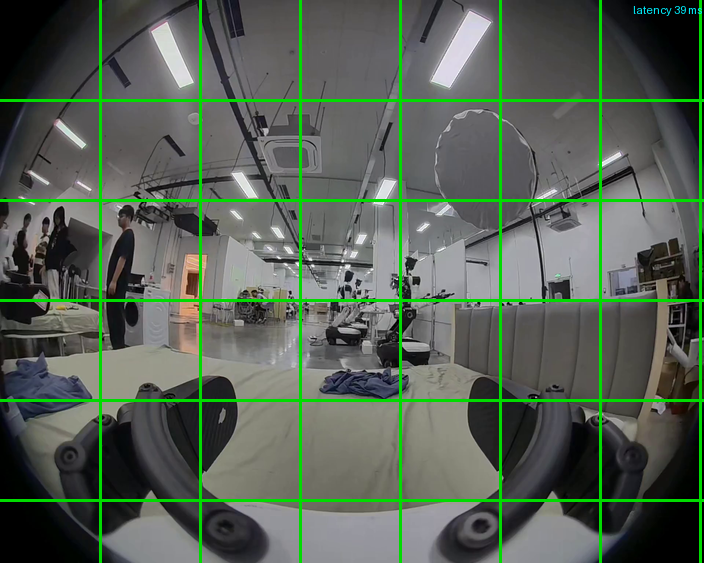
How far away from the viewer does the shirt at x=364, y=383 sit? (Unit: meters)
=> 0.76 meters.
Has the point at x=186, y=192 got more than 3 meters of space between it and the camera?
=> Yes.
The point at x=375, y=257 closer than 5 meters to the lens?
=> No.
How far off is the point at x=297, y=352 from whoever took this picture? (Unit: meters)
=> 3.35 meters.
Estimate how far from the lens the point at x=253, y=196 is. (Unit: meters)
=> 4.73 meters.
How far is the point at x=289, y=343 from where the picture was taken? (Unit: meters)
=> 3.99 meters.
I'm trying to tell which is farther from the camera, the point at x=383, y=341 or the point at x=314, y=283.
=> The point at x=314, y=283.
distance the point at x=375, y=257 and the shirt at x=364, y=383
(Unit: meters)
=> 6.13 meters.
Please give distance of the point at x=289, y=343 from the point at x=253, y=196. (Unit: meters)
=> 3.76 meters.
